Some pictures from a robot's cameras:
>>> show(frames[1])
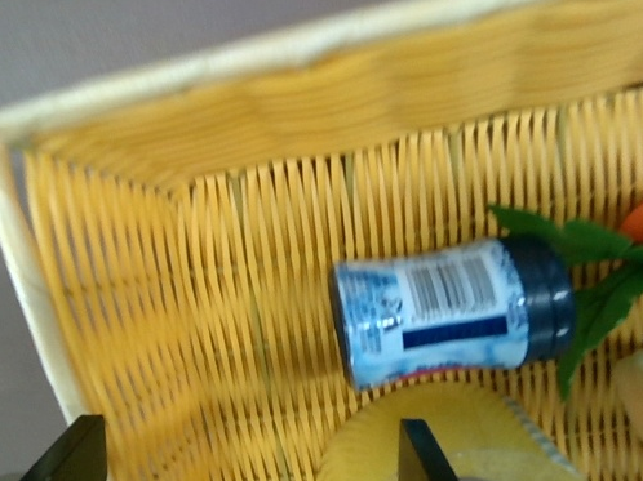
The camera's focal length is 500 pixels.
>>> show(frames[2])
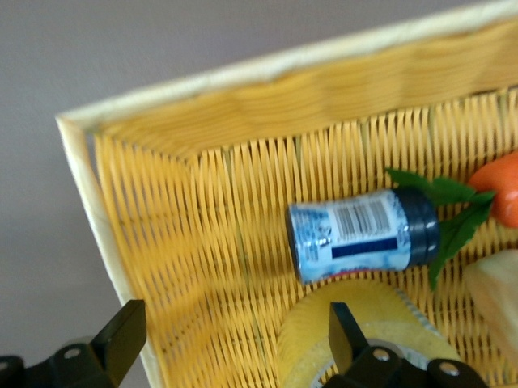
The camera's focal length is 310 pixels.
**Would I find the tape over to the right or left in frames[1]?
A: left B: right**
B

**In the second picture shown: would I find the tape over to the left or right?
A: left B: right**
B

